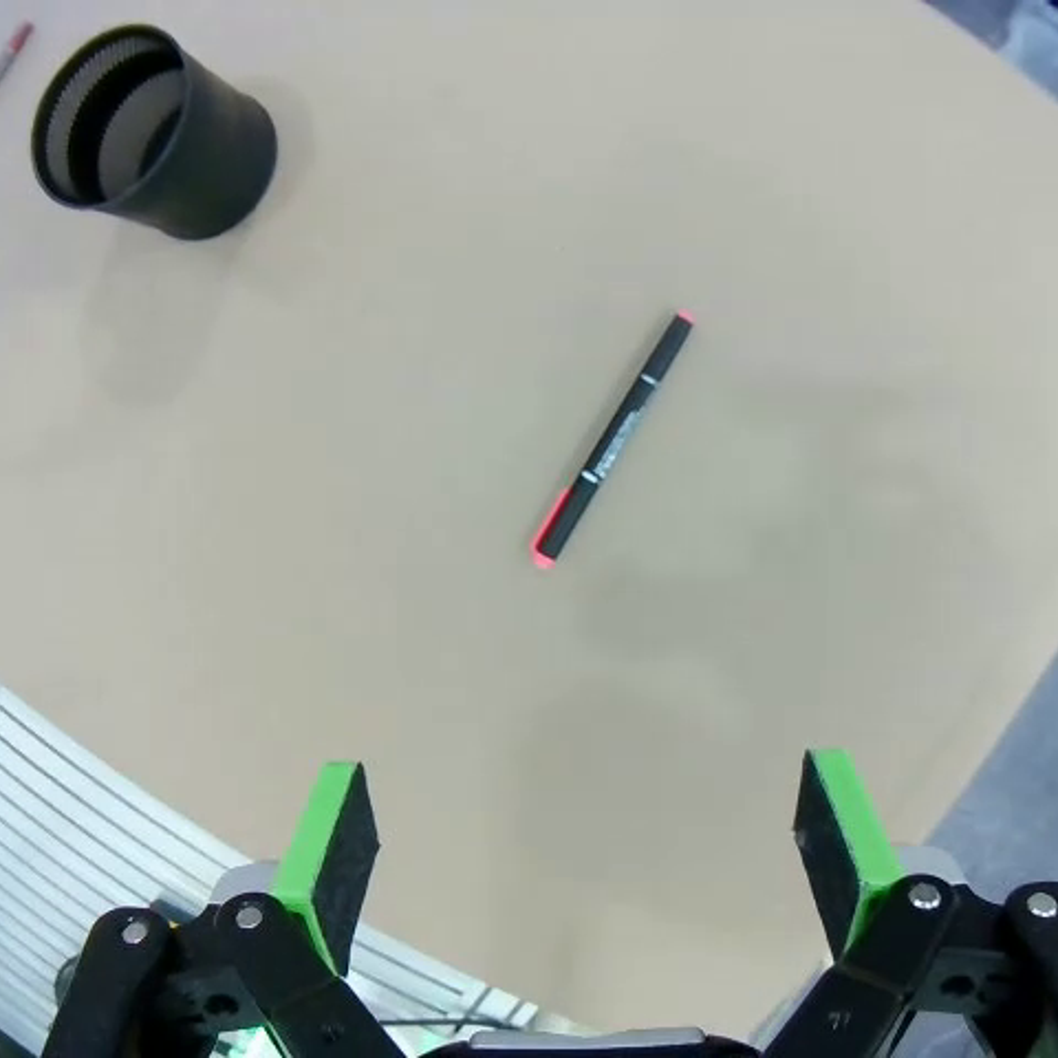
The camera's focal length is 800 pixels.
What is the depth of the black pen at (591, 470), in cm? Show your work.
Actual span ≈ 13.5 cm
Edges: (536, 562), (687, 314)
Span in the image = sqrt((687 - 536)^2 + (562 - 314)^2) = 290 px
Distance = focal length * actual span / span in the image = 800 * 13.5 / 290 = 37.2 cm
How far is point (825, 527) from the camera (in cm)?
37.7
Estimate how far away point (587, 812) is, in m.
0.410
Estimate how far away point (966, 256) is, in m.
0.347
